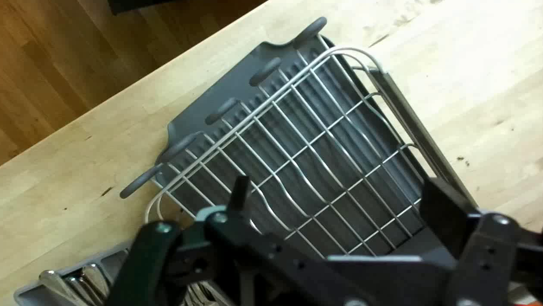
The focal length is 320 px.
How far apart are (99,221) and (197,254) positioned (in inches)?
17.41

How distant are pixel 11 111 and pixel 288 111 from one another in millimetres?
1366

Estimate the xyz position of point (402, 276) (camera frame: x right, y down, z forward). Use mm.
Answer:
(37, 35, 89)

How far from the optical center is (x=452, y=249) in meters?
0.13

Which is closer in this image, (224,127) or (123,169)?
(224,127)

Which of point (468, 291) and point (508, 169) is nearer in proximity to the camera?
point (468, 291)

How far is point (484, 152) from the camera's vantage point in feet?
1.65

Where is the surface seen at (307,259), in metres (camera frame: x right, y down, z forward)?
(0.010, 0.029, 0.087)

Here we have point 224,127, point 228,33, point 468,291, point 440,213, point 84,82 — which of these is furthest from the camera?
point 84,82

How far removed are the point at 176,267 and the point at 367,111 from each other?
14.42 inches

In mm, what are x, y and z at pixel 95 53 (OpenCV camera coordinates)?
(-682, -383, 1238)

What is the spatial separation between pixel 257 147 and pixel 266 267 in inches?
13.25

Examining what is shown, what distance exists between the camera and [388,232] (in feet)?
1.59

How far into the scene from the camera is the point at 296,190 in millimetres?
448

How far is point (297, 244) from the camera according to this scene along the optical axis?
0.48 m

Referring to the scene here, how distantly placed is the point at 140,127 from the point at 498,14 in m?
0.52

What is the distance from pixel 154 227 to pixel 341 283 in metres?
0.06

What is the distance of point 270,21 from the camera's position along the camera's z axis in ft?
1.37

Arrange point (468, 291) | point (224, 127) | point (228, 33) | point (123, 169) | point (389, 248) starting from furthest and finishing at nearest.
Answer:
point (389, 248)
point (123, 169)
point (228, 33)
point (224, 127)
point (468, 291)

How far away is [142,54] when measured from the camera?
1253 millimetres

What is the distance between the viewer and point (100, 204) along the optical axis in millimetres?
474

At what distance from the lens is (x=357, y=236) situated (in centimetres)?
48.0

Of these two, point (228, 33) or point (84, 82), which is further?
point (84, 82)
